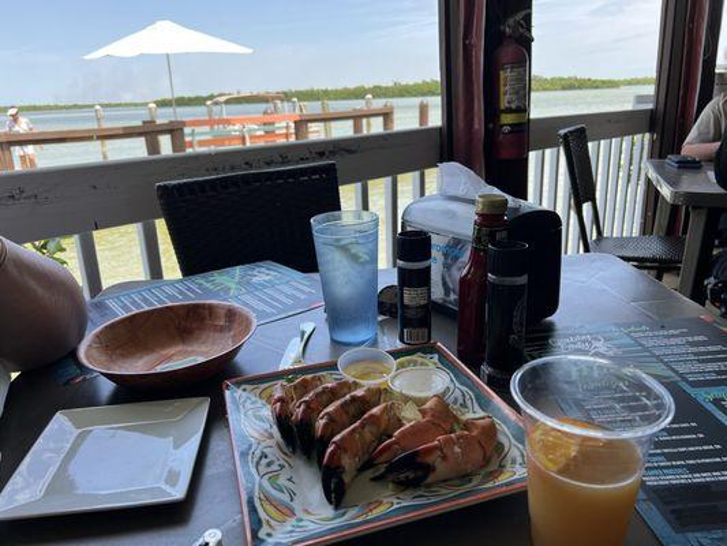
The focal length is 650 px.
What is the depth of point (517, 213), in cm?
72.9
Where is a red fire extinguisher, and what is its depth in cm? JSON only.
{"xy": [512, 92], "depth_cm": 172.8}
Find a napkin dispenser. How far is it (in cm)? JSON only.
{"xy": [458, 240], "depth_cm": 77.9}
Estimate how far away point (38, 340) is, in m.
0.715
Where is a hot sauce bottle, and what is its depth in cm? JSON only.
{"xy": [478, 279], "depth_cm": 69.0}
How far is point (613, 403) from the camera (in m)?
0.576
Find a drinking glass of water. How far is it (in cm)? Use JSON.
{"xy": [348, 272], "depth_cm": 75.4}
